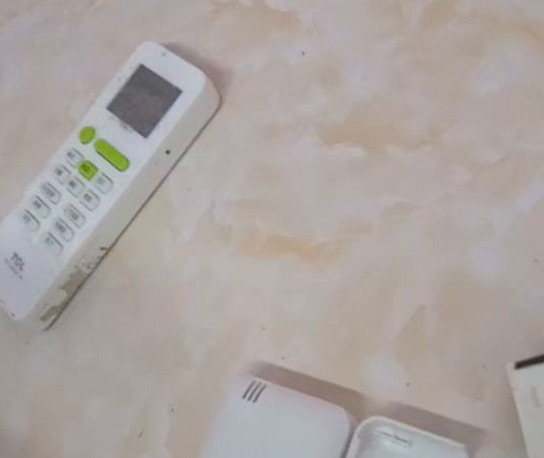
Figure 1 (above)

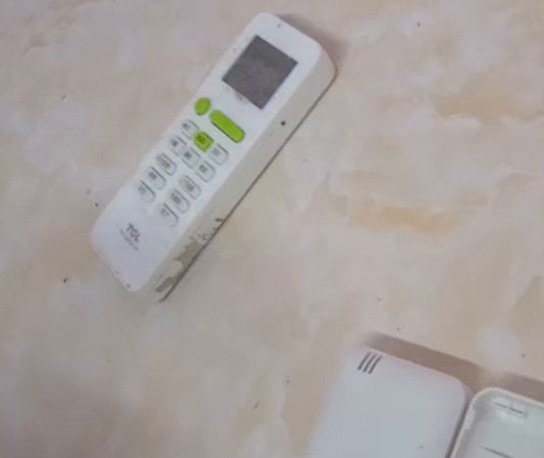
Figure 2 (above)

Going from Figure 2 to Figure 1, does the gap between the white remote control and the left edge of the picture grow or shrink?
shrink
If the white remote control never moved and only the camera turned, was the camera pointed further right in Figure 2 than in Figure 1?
no
